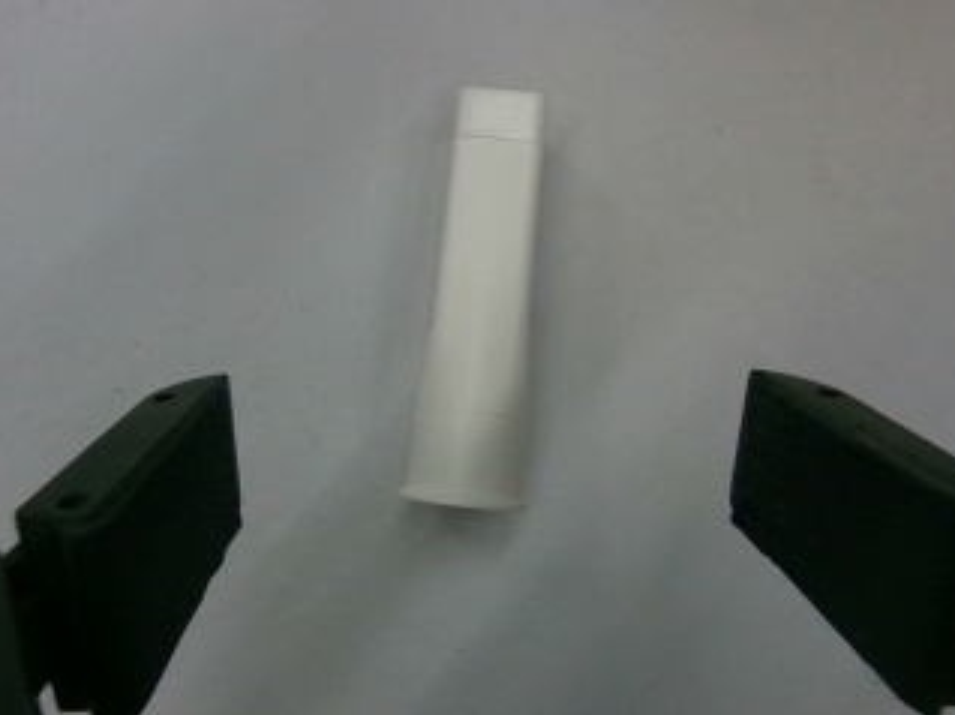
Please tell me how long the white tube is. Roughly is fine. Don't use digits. Ninety-five millimetres.
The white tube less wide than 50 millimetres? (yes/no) Yes.
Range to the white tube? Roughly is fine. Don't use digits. One hundred forty-three millimetres.
